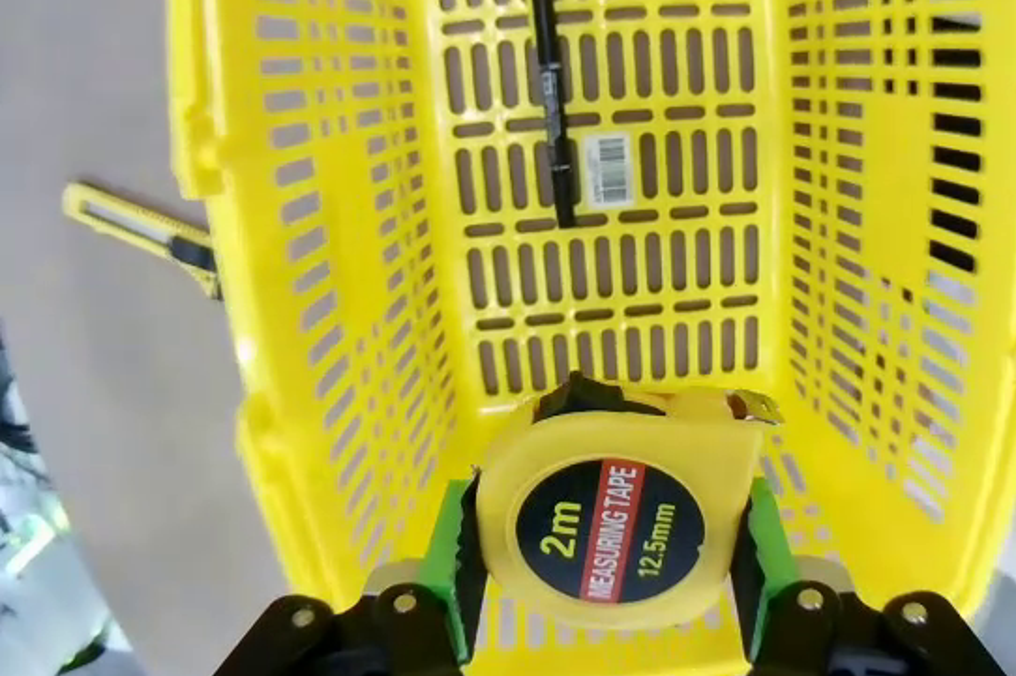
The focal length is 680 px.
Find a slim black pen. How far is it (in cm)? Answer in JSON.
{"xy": [553, 107], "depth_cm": 32.8}
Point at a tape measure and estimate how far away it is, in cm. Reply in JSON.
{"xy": [610, 527], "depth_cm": 12.3}
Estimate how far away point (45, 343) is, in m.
0.362
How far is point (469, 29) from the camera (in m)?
0.328
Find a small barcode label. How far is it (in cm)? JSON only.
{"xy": [613, 173], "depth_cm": 35.1}
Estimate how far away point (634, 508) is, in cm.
12.2
